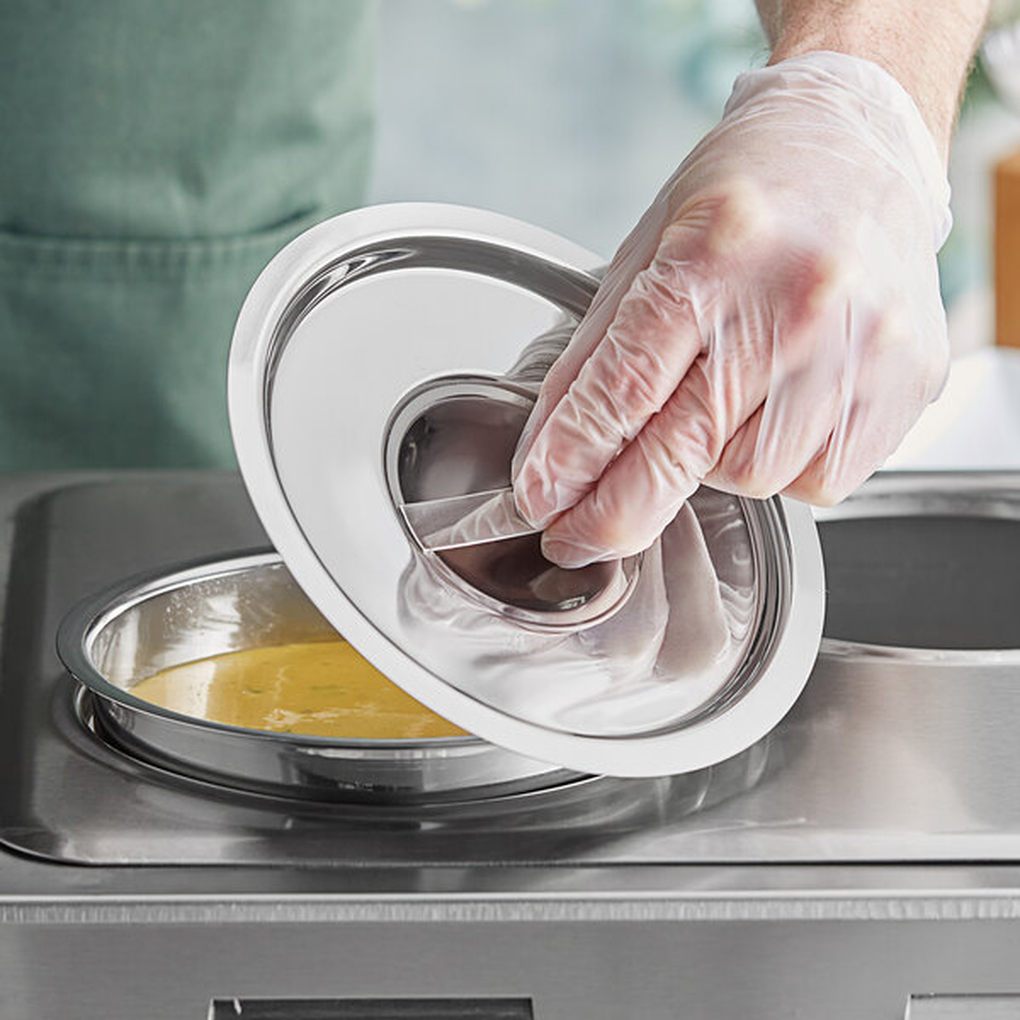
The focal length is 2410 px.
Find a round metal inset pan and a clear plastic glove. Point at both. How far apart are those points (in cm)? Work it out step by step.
Round metal inset pan: pixel (237, 752), depth ≈ 70.5 cm
Clear plastic glove: pixel (753, 318), depth ≈ 72.1 cm
Difference across the image ≈ 19.9 cm
Depth difference = 72.1 - 70.5 = 1.6 cm
Distance = √(difference across the image² + depth difference²) = √(19.9² + 1.6²) = 20.0 cm
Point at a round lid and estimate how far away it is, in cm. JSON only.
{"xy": [429, 500], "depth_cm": 76.7}
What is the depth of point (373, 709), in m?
0.78
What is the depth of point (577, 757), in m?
0.67
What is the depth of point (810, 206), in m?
0.72
